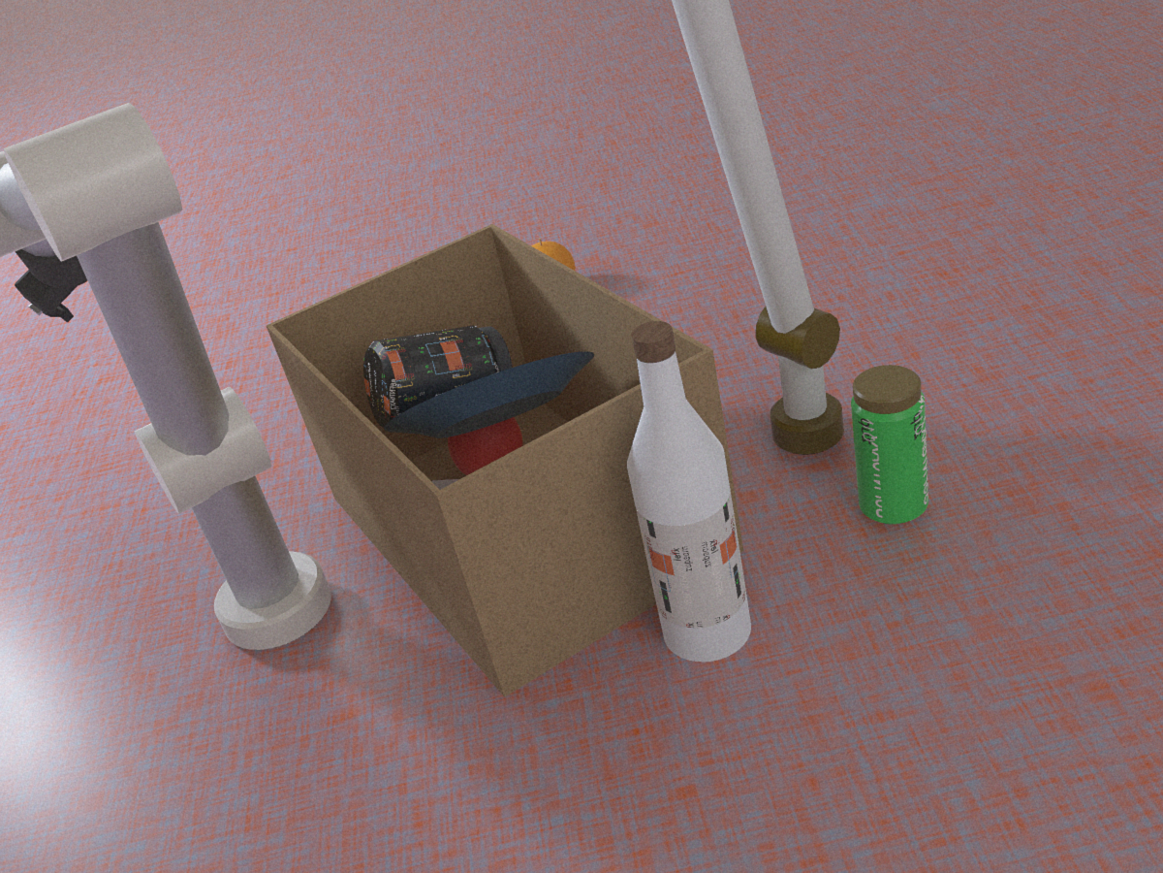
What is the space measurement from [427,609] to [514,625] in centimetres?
16.4

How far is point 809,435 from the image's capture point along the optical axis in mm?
1190

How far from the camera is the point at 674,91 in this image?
2106 millimetres

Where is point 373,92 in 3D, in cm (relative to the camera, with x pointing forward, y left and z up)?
(242.9, 41.8, 69.1)

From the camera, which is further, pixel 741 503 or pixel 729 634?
pixel 741 503

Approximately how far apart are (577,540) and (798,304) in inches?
12.47

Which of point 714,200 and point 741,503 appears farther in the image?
point 714,200

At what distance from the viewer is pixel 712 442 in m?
0.917

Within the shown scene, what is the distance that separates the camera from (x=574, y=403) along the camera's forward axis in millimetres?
1291

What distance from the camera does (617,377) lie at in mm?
1163

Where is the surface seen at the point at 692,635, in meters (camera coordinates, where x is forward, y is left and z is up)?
(0.994, -0.091, -0.164)

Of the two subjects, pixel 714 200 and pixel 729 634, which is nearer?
pixel 729 634

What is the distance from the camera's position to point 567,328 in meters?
1.213

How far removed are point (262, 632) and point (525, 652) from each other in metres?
0.266

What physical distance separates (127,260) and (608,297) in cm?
42.4

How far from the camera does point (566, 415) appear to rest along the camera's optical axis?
1.328 meters

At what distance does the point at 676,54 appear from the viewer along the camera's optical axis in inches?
88.94
